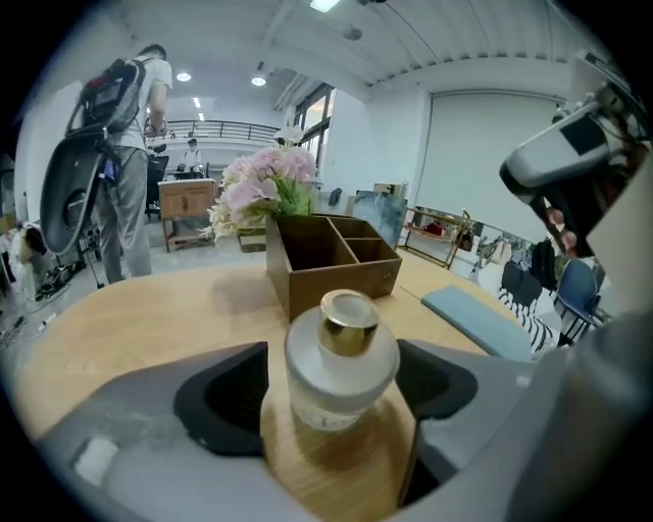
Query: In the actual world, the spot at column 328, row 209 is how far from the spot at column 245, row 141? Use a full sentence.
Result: The 3D distance between the spot at column 328, row 209 and the spot at column 245, row 141 comes to 215.1 inches.
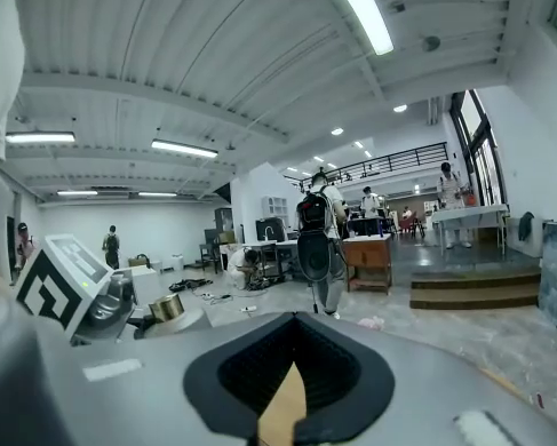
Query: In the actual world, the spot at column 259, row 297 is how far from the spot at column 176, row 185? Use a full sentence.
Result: The 3D distance between the spot at column 259, row 297 and the spot at column 176, row 185 comes to 177.9 inches.
